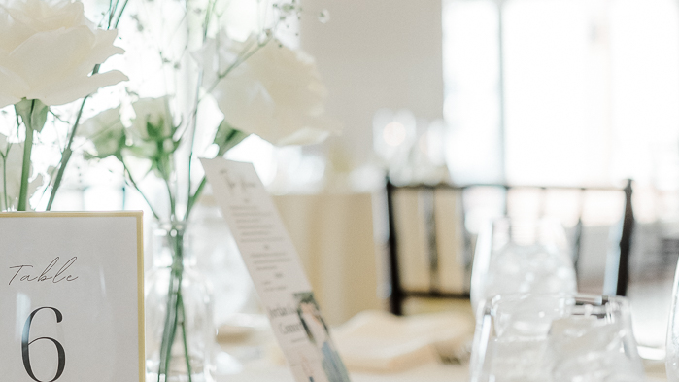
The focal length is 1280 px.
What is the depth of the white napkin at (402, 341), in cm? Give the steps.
Opposite edges: (333, 341), (471, 341)
Real span ≈ 19.1 cm
Span in pixels = 471 − 333 = 138 px
Depth = focal length × real span / span in pixels = 1280 × 19.1 / 138 = 177.2 cm
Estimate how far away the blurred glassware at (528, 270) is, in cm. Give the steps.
Opposite edges: (471, 276), (576, 276)
Real span ≈ 12.7 cm
Span in pixels = 576 − 471 = 105 px
Depth = focal length × real span / span in pixels = 1280 × 12.7 / 105 = 154.8 cm
